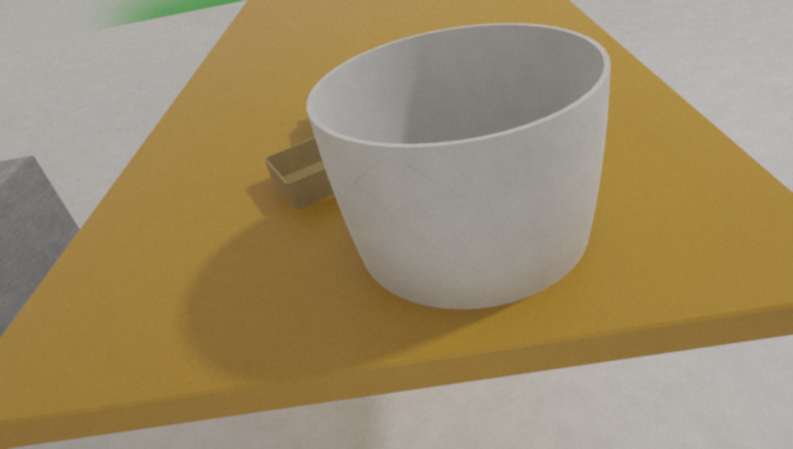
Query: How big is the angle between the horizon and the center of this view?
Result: 35 degrees
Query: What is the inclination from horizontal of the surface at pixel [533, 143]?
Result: 90 degrees
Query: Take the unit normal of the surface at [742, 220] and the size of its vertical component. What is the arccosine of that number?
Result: 0 degrees
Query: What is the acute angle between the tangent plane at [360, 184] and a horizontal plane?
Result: 89 degrees
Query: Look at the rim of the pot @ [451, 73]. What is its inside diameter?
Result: 20.0 cm
